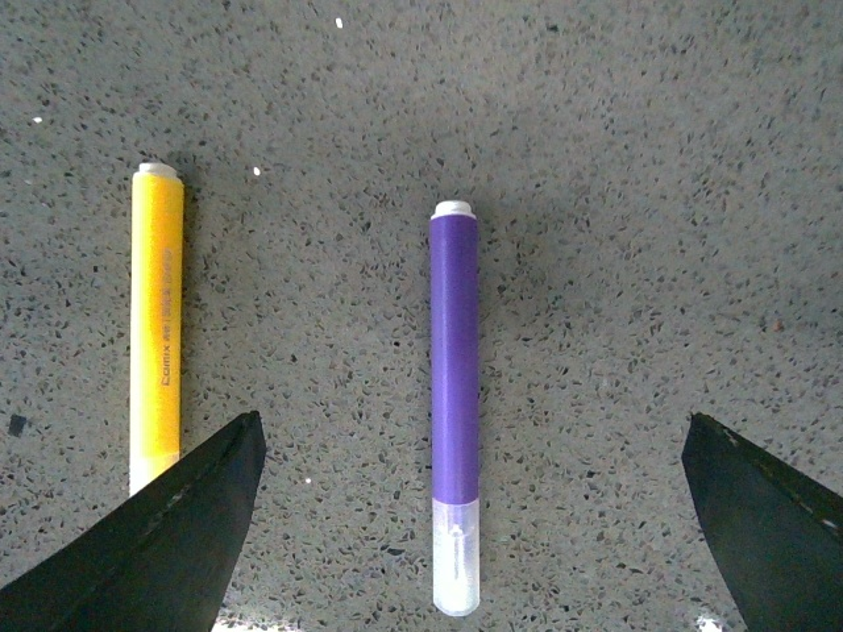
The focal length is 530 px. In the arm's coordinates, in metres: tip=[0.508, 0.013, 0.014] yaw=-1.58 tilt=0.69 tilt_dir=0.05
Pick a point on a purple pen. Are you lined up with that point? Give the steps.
Purple pen: at (455, 325)
Where the gripper would land if lowered vertically: (456, 426)
Gap right in the picture ≈ -0.001 m
Gap up in the picture ≈ 0.032 m
Picture right, in the arm's axes = (cos(yaw), sin(yaw)) = (cos(-1.58), sin(-1.58)) = (-0.009, -1.000)
Picture up, in the arm's axes = (-sin(yaw), cos(yaw)) = (1.000, -0.009)
Move = gap right × picture right + gap up × picture up = -0.001 × (-0.009, -1.000) + 0.032 × (1.000, -0.009) = (0.032, 0.001) m
Goal = tip + move = (0.508, 0.013) + (0.032, 0.001) = (0.540, 0.014) m
Length of the move = √(0.032² + 0.001²) = 0.032 m
Lined up (within 0.02 m)? 0.032 ≥ 0.02, so no
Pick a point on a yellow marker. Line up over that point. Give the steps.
Yellow marker: at (156, 184)
Where the gripper would land if lowered vertically: (456, 426)
Gap right in the picture ≈ -0.100 m
Gap up in the picture ≈ 0.076 m
Picture right, in the arm's axes = (cos(yaw), sin(yaw)) = (cos(-1.58), sin(-1.58)) = (-0.009, -1.000)
Picture up, in the arm's axes = (-sin(yaw), cos(yaw)) = (1.000, -0.009)
Move = gap right × picture right + gap up × picture up = -0.100 × (-0.009, -1.000) + 0.076 × (1.000, -0.009) = (0.077, 0.099) m
Goal = tip + move = (0.508, 0.013) + (0.077, 0.099) = (0.585, 0.112) m
Length of the move = √(0.077² + 0.099²) = 0.125 m
Lined up before the move (within 0.02 m)? 0.125 ≥ 0.02, so no
